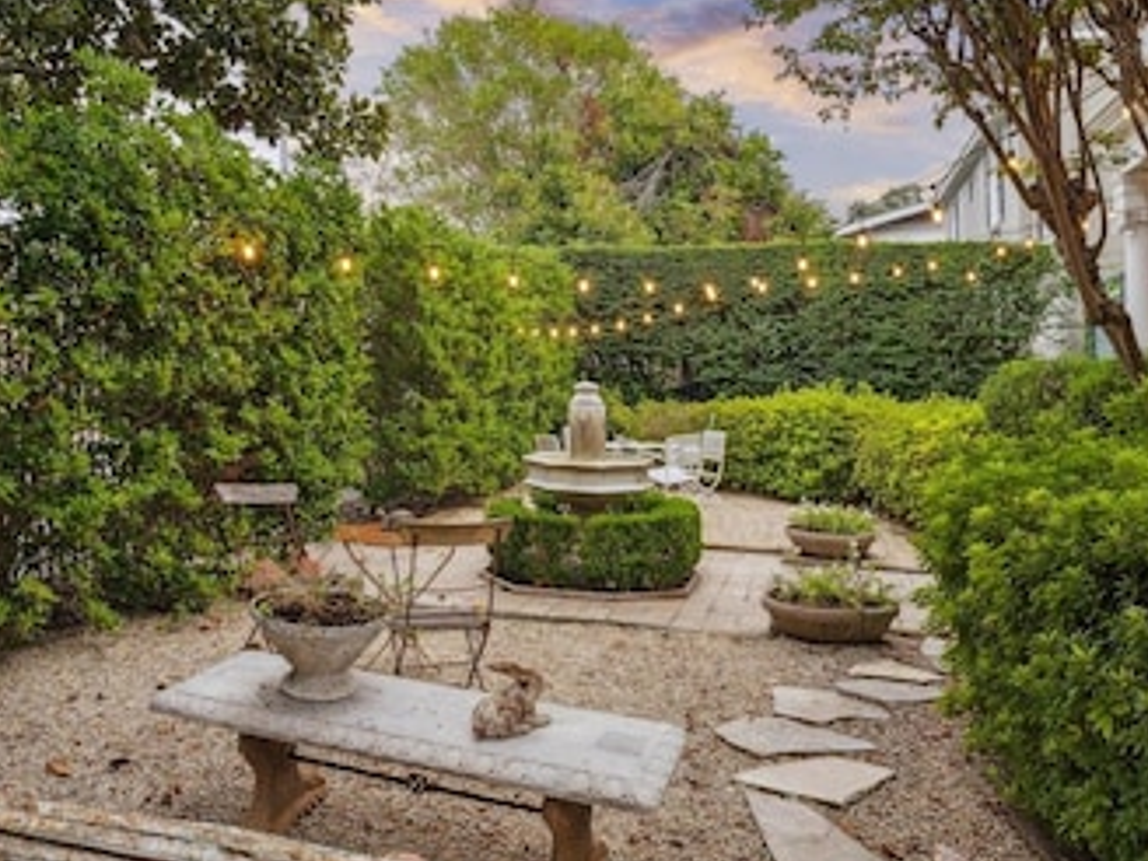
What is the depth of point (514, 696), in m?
3.145
